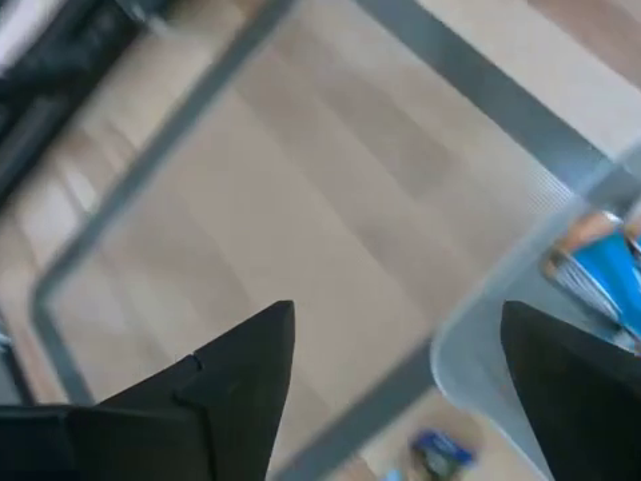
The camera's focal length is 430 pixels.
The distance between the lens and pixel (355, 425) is 10.7 inches.
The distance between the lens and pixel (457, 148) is 10.4 inches.
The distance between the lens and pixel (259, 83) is 13.2 inches.
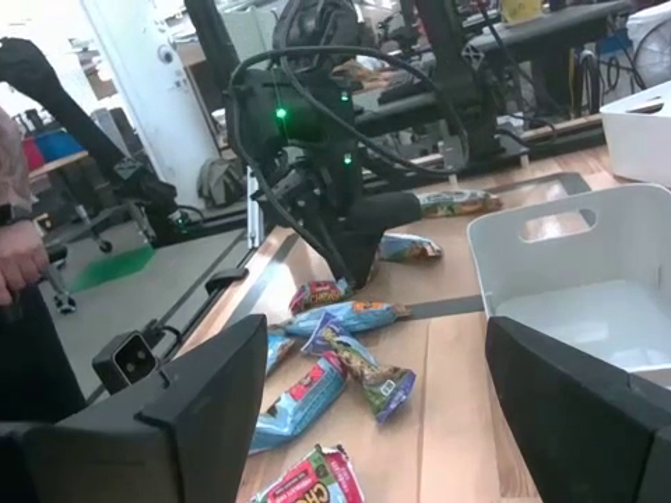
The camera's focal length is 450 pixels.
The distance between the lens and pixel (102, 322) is 106.3 inches.
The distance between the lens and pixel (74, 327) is 109.2 inches.
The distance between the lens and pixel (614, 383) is 2.8 inches.
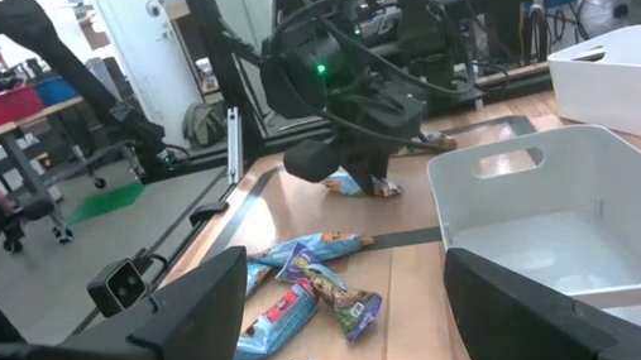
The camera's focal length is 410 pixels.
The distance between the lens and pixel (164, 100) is 142.6 inches.
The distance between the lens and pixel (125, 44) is 135.6 inches.
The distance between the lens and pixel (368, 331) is 12.4 inches.
